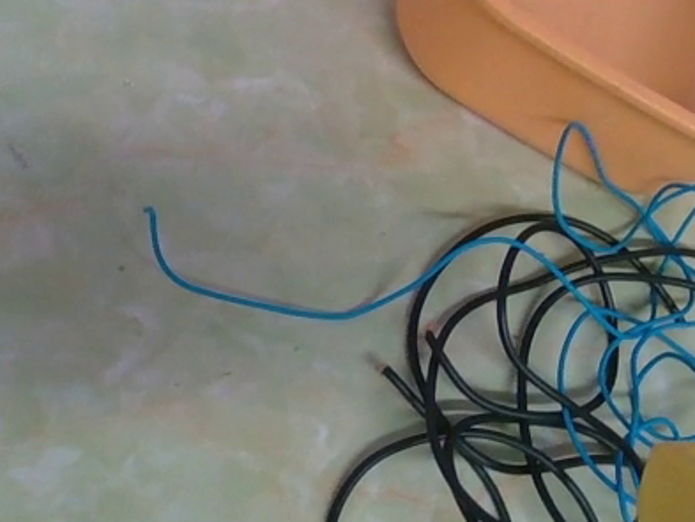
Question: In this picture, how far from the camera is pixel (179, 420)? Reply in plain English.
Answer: The estimated depth of pixel (179, 420) from the camera is 8.3 inches.

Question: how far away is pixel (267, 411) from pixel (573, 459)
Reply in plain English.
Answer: The vector from pixel (573, 459) to pixel (267, 411) has a length of 4.1 inches.

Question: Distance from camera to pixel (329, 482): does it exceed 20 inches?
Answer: No.

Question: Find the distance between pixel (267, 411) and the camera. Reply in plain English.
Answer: From the look of it, pixel (267, 411) is 8.6 inches from the camera.

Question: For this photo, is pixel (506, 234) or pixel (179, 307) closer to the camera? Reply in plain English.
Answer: For pixel (506, 234) versus pixel (179, 307), closer to the camera is pixel (179, 307).

